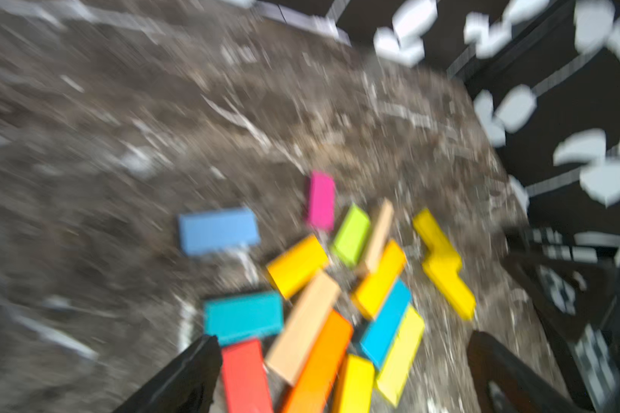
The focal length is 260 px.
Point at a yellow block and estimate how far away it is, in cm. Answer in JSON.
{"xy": [401, 355], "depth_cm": 27.4}
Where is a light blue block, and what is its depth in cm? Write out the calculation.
Location: (378, 337)
Edge pixels: (368, 359), (402, 281)
Apparent span = √((402 - 368)² + (359 - 281)²) = 85 px
True span ≈ 9.0 cm
Depth = focal length · true span / apparent span = 260 · 9.0 / 85 = 27.5 cm
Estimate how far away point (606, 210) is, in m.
0.539
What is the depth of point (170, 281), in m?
0.207
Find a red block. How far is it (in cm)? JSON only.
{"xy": [243, 371], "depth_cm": 19.9}
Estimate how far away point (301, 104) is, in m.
0.353
